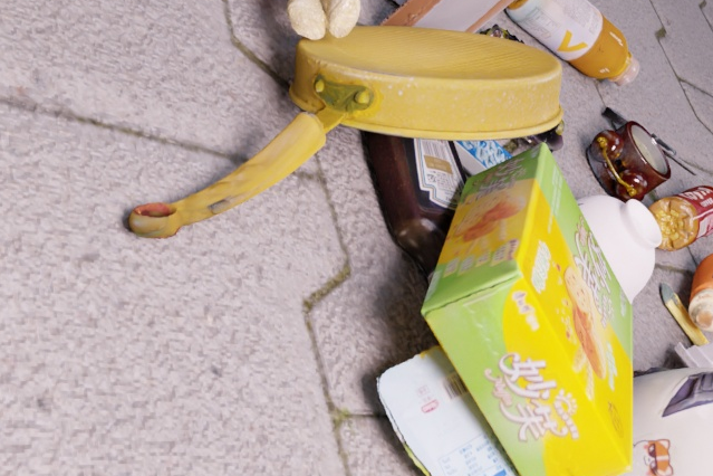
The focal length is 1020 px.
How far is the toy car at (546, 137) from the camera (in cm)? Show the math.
Edges: (496, 24), (521, 148)
Real span ≈ 12.4 cm
Span in pixels = √((521 − 496)² + (148 − 24)²) = 126 px
Distance = focal length × real span ÷ span in pixels = 1020 × 12.4 ÷ 126 = 100.4 cm
